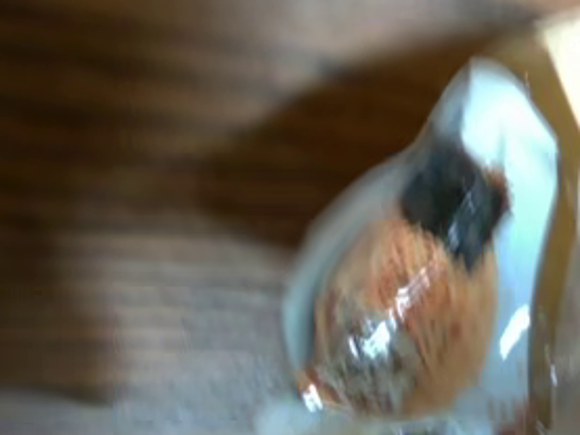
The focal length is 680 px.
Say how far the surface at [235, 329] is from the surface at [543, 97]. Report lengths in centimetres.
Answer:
6.0 cm
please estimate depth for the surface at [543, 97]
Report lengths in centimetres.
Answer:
Depth: 9.6 cm.
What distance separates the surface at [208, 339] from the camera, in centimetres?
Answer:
I'd estimate 11.3 cm.
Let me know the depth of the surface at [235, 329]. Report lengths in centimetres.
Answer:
The camera is 11.3 cm from the surface at [235, 329].
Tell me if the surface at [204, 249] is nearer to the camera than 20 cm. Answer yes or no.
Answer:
Yes
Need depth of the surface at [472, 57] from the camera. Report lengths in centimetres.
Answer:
10.5 cm or so.
